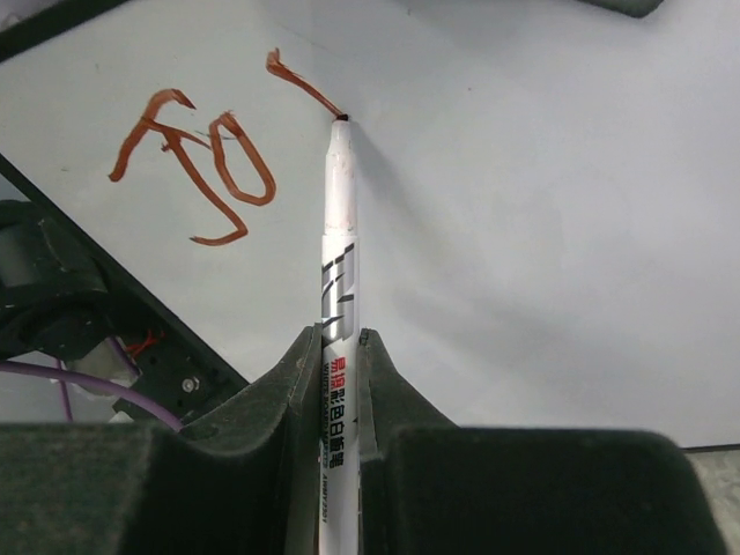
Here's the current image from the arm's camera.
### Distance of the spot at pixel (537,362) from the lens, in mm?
225 mm

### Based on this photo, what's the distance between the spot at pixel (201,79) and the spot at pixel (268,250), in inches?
2.5 in

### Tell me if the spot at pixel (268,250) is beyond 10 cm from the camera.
yes

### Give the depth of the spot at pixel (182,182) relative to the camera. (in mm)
147 mm

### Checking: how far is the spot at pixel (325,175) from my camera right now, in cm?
14.4 cm

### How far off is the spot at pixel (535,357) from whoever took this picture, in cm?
22.2 cm

